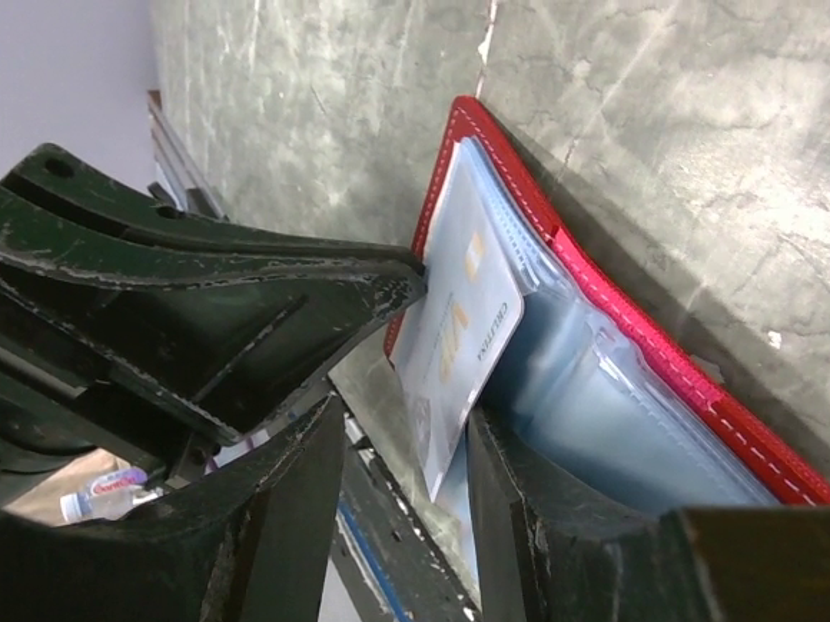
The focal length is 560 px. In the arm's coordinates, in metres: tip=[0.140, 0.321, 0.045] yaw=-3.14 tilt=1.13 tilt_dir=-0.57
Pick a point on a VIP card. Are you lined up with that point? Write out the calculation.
VIP card: pixel (464, 323)
Going straight down, the gripper lands at: (456, 396)
Error right in the picture ~ 0.001 m
Error up in the picture ~ 0.021 m
Picture right, in the arm's axes = (cos(yaw), sin(yaw)) = (cos(-3.14), sin(-3.14)) = (-1.000, -0.002)
Picture up, in the arm's axes = (-sin(yaw), cos(yaw)) = (0.002, -1.000)
Move = error right * picture right + error up * picture up = 0.001 * (-1.000, -0.002) + 0.021 * (0.002, -1.000) = (-0.001, -0.021) m
New position = tip + move = (0.140, 0.321) + (-0.001, -0.021) = (0.139, 0.300) m
Length of the move = sqrt((-0.001)**2 + (-0.021)**2) = 0.021 m
Lined up (within 0.02 m)? 0.021 >= 0.02, so no
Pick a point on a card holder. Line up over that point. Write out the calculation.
Card holder: pixel (627, 308)
Going straight down, the gripper lands at: (456, 396)
Error right in the picture ~ 0.047 m
Error up in the picture ~ 0.037 m
Picture right, in the arm's axes = (cos(yaw), sin(yaw)) = (cos(-3.14), sin(-3.14)) = (-1.000, -0.002)
Picture up, in the arm's axes = (-sin(yaw), cos(yaw)) = (0.002, -1.000)
Move = error right * picture right + error up * picture up = 0.047 * (-1.000, -0.002) + 0.037 * (0.002, -1.000) = (-0.047, -0.037) m
New position = tip + move = (0.140, 0.321) + (-0.047, -0.037) = (0.093, 0.284) m
Length of the move = sqrt((-0.047)**2 + (-0.037)**2) = 0.060 m
Lined up before the move (within 0.02 m)? 0.060 >= 0.02, so no
